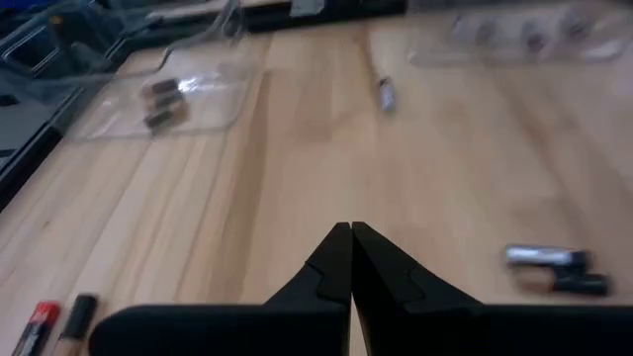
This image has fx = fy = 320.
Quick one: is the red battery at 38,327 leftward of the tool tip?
yes
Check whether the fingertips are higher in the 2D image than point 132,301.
yes
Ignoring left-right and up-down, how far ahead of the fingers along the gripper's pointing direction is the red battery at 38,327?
3.0 in
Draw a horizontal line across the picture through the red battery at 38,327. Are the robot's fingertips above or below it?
above
